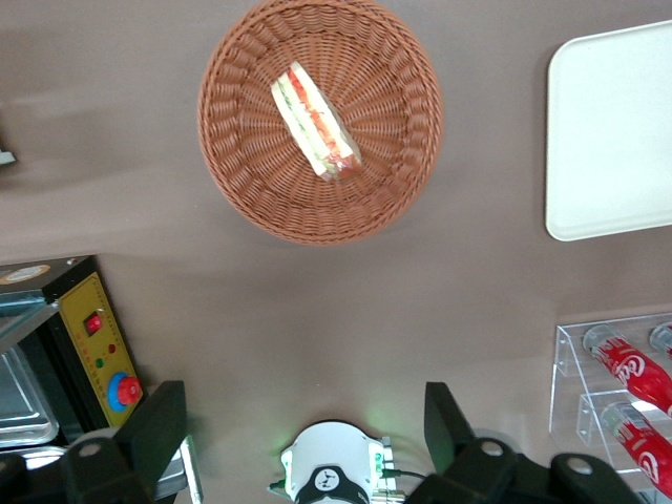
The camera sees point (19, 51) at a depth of 50.7 cm.
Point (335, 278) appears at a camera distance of 62.1 cm.
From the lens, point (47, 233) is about 59.5 cm away.
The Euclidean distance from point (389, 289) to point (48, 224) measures 51.1 cm.
